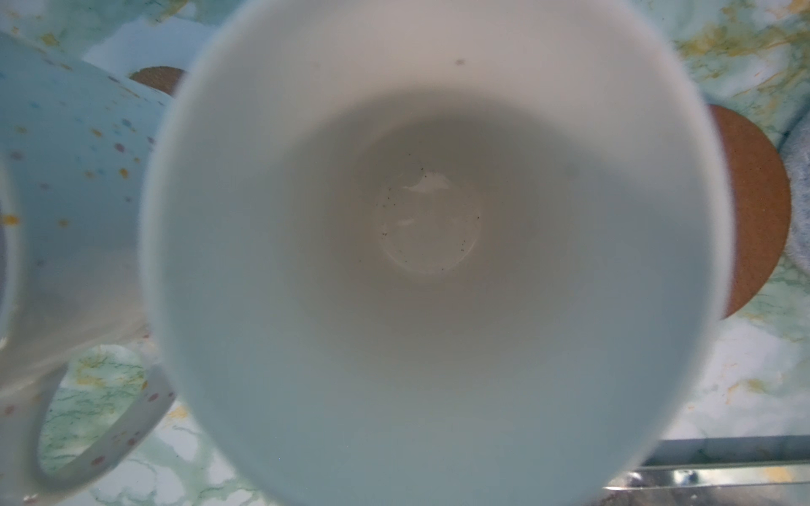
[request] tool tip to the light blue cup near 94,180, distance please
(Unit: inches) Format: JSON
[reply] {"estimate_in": 4.1}
